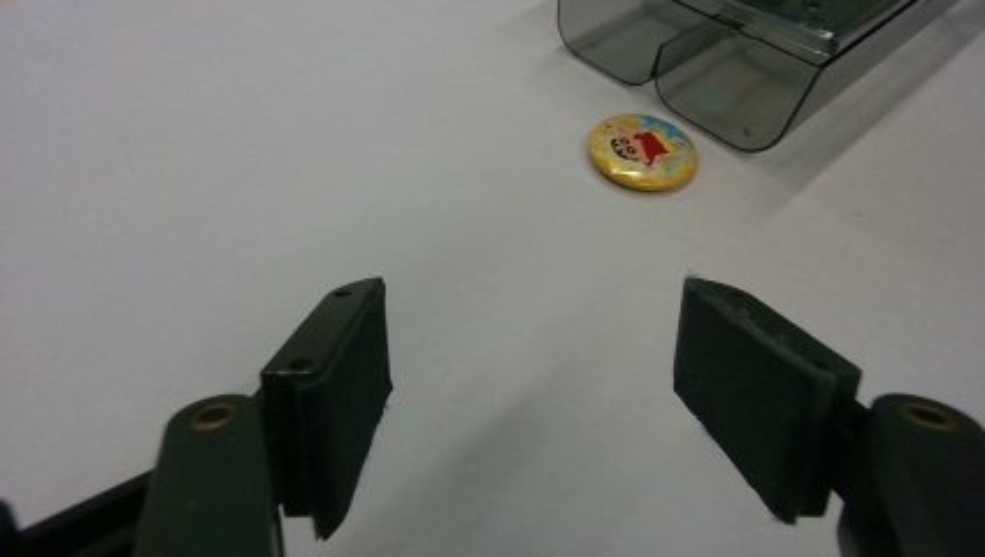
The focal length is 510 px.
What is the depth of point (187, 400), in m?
0.149
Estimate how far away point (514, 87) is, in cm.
23.7
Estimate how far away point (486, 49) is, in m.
0.254
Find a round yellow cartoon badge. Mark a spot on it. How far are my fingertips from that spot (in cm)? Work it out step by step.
Where the fingertips would meet: at (534, 312), depth: about 11.4 cm
Round yellow cartoon badge: at (644, 154), depth: about 19.9 cm
Ahead = object depth - fingertip depth = 19.9 - 11.4 = 8.5 cm
Right of the fingertips: about 5.1 cm
Down from the fingertips: about -5.7 cm
Distance = sqrt(ahead^2 + right^2 + down^2) = sqrt(8.5^2 + 5.1^2 + (-5.7)^2) = 11.4 cm
